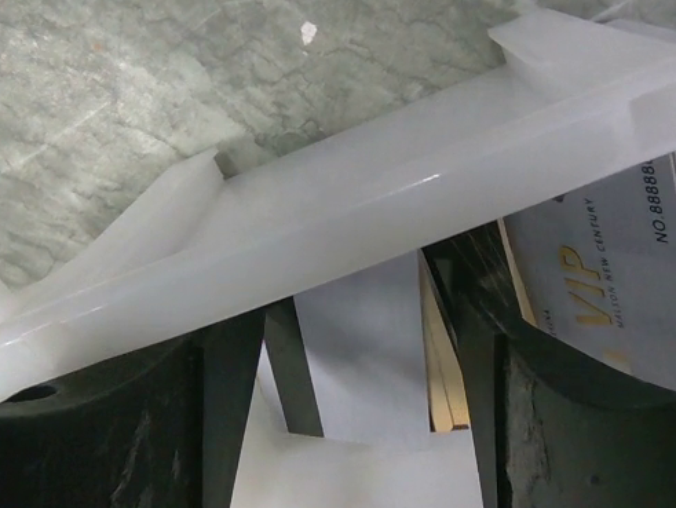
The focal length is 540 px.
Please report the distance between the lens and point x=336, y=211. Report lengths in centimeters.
7.2
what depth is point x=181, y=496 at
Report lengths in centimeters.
9.2
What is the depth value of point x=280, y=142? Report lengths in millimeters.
148
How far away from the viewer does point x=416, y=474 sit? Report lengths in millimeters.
168
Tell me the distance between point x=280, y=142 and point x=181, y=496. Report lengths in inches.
3.5
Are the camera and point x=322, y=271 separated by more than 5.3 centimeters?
yes
